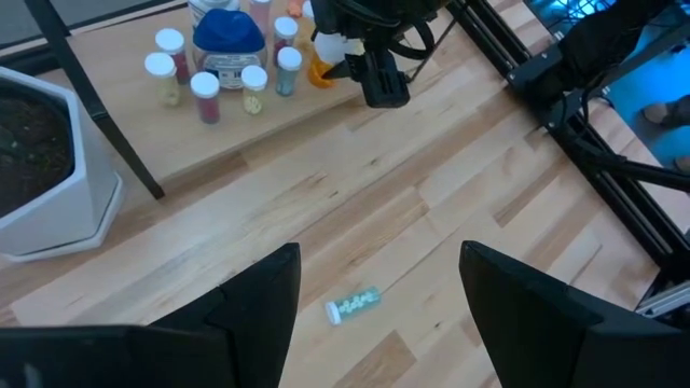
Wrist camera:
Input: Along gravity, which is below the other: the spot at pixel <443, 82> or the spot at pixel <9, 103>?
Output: the spot at pixel <443, 82>
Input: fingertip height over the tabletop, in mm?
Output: 323 millimetres
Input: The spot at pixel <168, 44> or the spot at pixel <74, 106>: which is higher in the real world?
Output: the spot at pixel <74, 106>
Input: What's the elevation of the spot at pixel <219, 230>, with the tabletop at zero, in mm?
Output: 0 millimetres
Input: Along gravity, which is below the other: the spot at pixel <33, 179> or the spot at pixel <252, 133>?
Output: the spot at pixel <252, 133>
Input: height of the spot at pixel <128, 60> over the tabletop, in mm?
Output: 47 millimetres
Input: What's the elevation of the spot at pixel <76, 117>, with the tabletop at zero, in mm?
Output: 139 millimetres
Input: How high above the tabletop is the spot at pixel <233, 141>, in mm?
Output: 46 millimetres
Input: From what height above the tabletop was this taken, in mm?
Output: 426 millimetres
